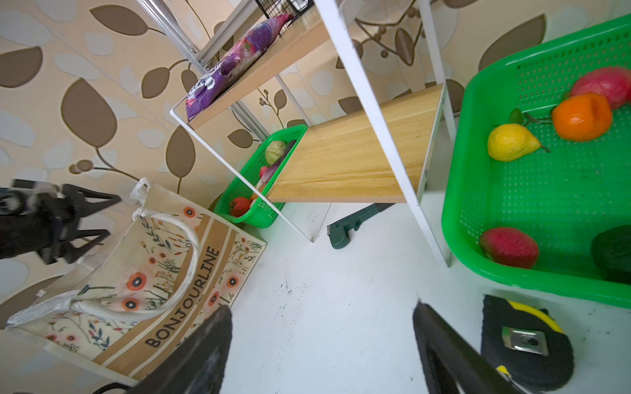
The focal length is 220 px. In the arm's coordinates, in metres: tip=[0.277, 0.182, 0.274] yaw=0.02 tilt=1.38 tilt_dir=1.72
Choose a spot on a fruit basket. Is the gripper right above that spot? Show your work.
Fruit basket: at (559, 194)
Going straight down, the gripper lands: below the picture
Gap right in the picture ≈ 0.221 m
Gap up in the picture ≈ 0.182 m
Picture right, in the arm's axes = (cos(yaw), sin(yaw)) = (cos(0.02), sin(0.02)) = (1.000, 0.020)
Picture up, in the arm's axes = (-sin(yaw), cos(yaw)) = (-0.020, 1.000)
Move = gap right · picture right + gap up · picture up = 0.221 · (1.000, 0.020) + 0.182 · (-0.020, 1.000) = (0.217, 0.186) m
Target = tip + move = (0.277, 0.182) + (0.217, 0.186) = (0.494, 0.368) m
Length of the move = √(0.217² + 0.186²) = 0.286 m
Lined up (within 0.02 m)? 0.286 ≥ 0.02, so no
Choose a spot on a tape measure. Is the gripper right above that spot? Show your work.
Tape measure: at (526, 346)
Going straight down, the gripper lands: below the picture
Gap right in the picture ≈ 0.090 m
Gap up in the picture ≈ 0.031 m
Picture right, in the arm's axes = (cos(yaw), sin(yaw)) = (cos(0.02), sin(0.02)) = (1.000, 0.020)
Picture up, in the arm's axes = (-sin(yaw), cos(yaw)) = (-0.020, 1.000)
Move = gap right · picture right + gap up · picture up = 0.090 · (1.000, 0.020) + 0.031 · (-0.020, 1.000) = (0.089, 0.033) m
Target = tip + move = (0.277, 0.182) + (0.089, 0.033) = (0.366, 0.215) m
Length of the move = √(0.089² + 0.033²) = 0.095 m
Lined up (within 0.02 m)? 0.095 ≥ 0.02, so no
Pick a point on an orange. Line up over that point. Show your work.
Orange: at (581, 117)
Going straight down, the gripper lands: below the picture
Gap right in the picture ≈ 0.284 m
Gap up in the picture ≈ 0.241 m
Picture right, in the arm's axes = (cos(yaw), sin(yaw)) = (cos(0.02), sin(0.02)) = (1.000, 0.020)
Picture up, in the arm's axes = (-sin(yaw), cos(yaw)) = (-0.020, 1.000)
Move = gap right · picture right + gap up · picture up = 0.284 · (1.000, 0.020) + 0.241 · (-0.020, 1.000) = (0.279, 0.247) m
Target = tip + move = (0.277, 0.182) + (0.279, 0.247) = (0.556, 0.429) m
Length of the move = √(0.279² + 0.247²) = 0.373 m
Lined up before the move (within 0.02 m)? 0.373 ≥ 0.02, so no
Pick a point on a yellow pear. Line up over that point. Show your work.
Yellow pear: at (513, 141)
Going straight down, the gripper lands: below the picture
Gap right in the picture ≈ 0.213 m
Gap up in the picture ≈ 0.257 m
Picture right, in the arm's axes = (cos(yaw), sin(yaw)) = (cos(0.02), sin(0.02)) = (1.000, 0.020)
Picture up, in the arm's axes = (-sin(yaw), cos(yaw)) = (-0.020, 1.000)
Move = gap right · picture right + gap up · picture up = 0.213 · (1.000, 0.020) + 0.257 · (-0.020, 1.000) = (0.208, 0.261) m
Target = tip + move = (0.277, 0.182) + (0.208, 0.261) = (0.485, 0.443) m
Length of the move = √(0.208² + 0.261²) = 0.334 m
Lined up before the move (within 0.02 m)? 0.334 ≥ 0.02, so no
